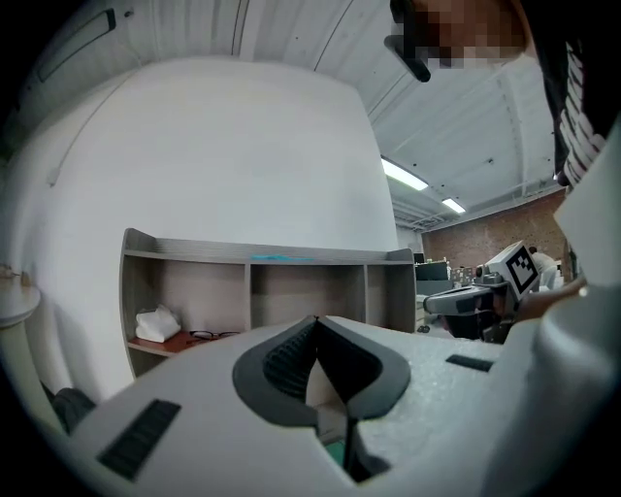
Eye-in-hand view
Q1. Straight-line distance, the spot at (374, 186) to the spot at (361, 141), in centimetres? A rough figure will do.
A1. Close to 32 centimetres.

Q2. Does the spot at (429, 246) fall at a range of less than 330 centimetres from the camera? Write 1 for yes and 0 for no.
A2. 0

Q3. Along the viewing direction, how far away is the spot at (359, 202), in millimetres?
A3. Maybe 613 millimetres.

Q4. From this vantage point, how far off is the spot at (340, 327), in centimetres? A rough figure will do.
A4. Estimated at 8 centimetres.

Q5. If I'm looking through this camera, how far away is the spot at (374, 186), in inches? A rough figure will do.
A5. Its depth is about 27 inches.

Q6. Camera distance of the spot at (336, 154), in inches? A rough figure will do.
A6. It's 24 inches away.

